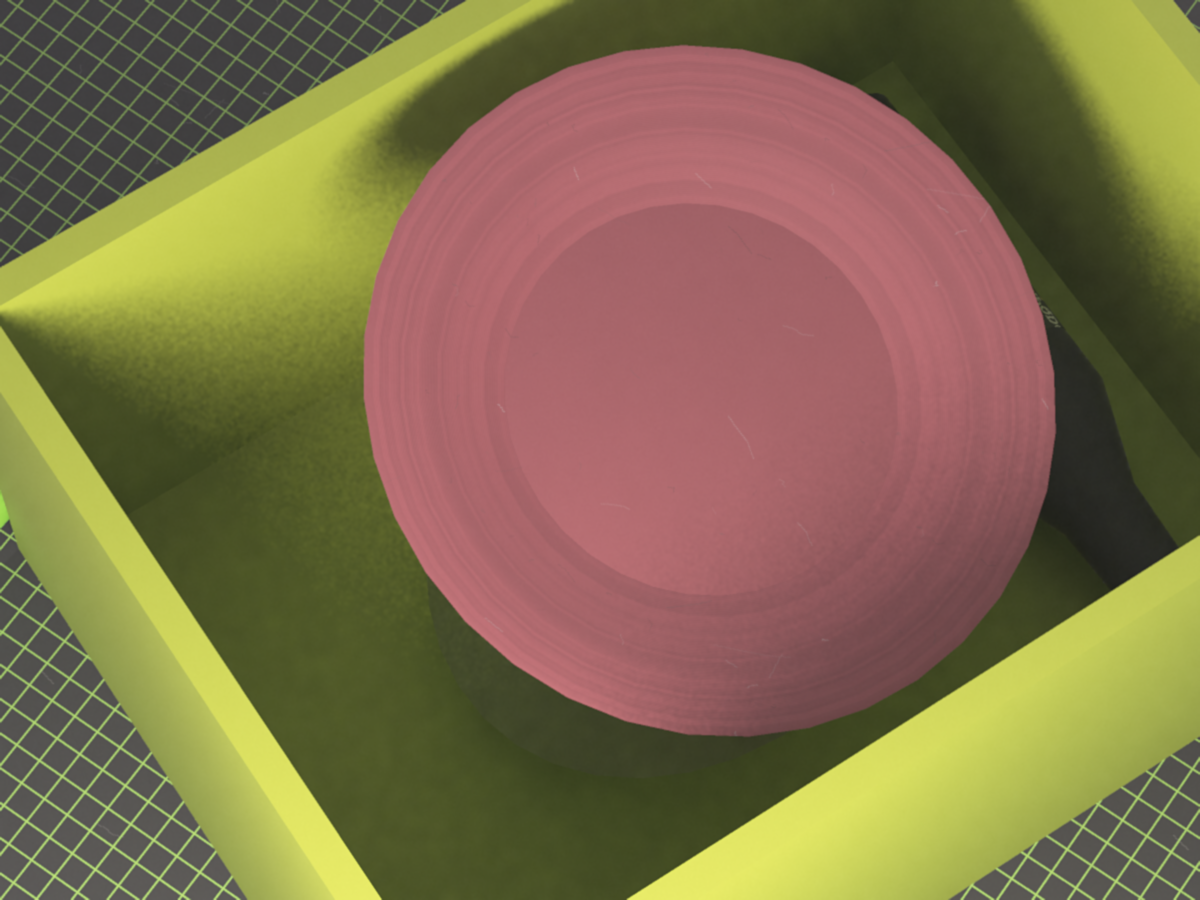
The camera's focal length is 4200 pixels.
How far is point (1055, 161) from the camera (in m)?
1.543
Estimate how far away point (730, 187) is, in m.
1.414
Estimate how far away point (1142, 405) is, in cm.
158.4
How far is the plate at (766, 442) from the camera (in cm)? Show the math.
Physical span ≈ 23.3 cm
Edge pixels: (443, 156), (975, 626)
Span in pixels = √((975 - 443)² + (626 - 156)²) = 710 px
Distance from the camera = focal length × physical span / span in pixels = 4200 × 23.3 / 710 = 137.8 cm
